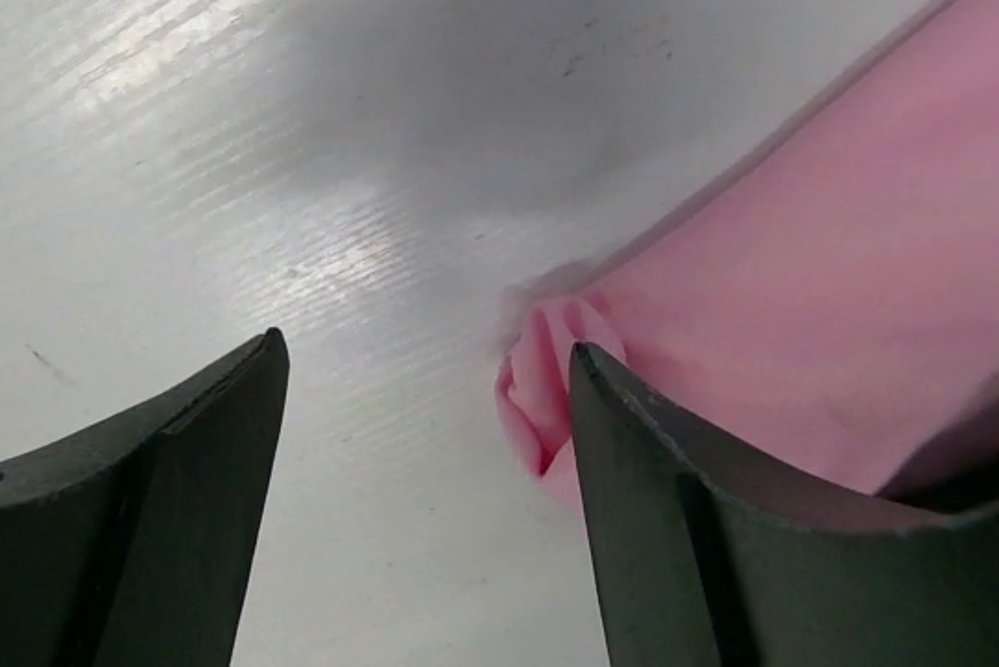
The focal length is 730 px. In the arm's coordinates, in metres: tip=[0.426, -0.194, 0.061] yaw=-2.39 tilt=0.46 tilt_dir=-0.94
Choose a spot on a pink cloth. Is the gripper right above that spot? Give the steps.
Pink cloth: at (837, 311)
Where the gripper would land: (423, 264)
Error right in the picture ~ 0.117 m
Error up in the picture ~ -0.017 m
Picture right, in the arm's axes = (cos(yaw), sin(yaw)) = (cos(-2.39), sin(-2.39)) = (-0.731, -0.683)
Picture up, in the arm's axes = (-sin(yaw), cos(yaw)) = (0.683, -0.731)
Move = error right * picture right + error up * picture up = 0.117 * (-0.731, -0.683) + (-0.017) * (0.683, -0.731) = (-0.097, -0.067) m
Target = tip + move = (0.426, -0.194) + (-0.097, -0.067) = (0.329, -0.261) m
Length of the move = sqrt((-0.097)**2 + (-0.067)**2) = 0.118 m
Lined up (within 0.02 m)? 0.118 >= 0.02, so no
